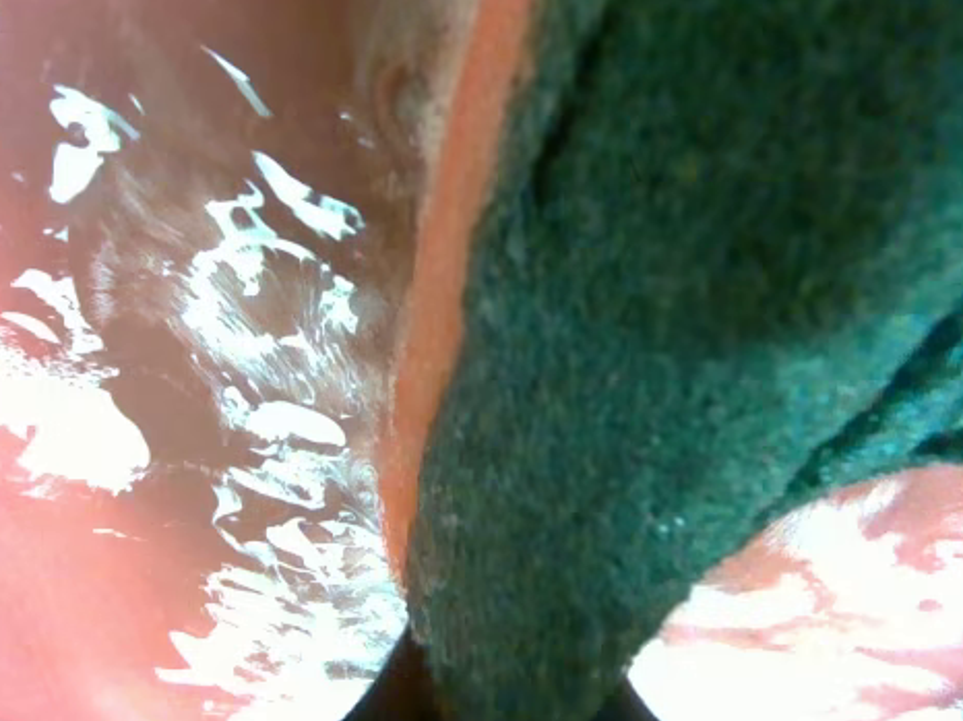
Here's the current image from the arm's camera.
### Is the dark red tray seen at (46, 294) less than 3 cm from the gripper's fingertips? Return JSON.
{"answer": false}

